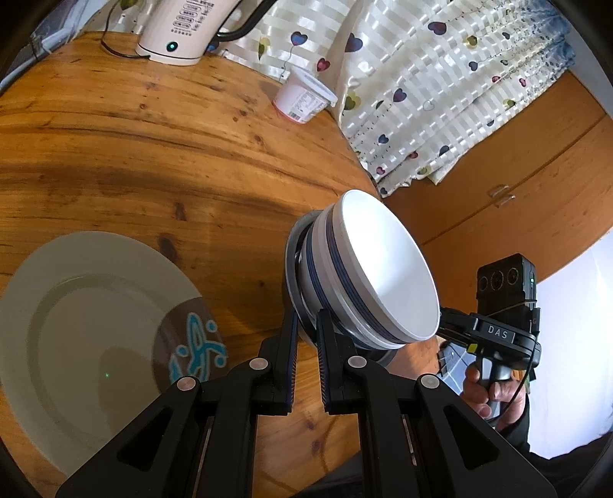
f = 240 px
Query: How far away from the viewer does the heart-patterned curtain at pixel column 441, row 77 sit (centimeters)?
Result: 58.7
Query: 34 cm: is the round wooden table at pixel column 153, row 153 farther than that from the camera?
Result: Nope.
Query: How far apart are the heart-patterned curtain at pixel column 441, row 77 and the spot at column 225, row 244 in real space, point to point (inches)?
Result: 38.6
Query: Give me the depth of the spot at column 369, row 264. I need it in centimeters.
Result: 17.2
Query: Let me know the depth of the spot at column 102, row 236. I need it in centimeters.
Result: 9.8
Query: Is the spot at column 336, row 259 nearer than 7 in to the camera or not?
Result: Yep.
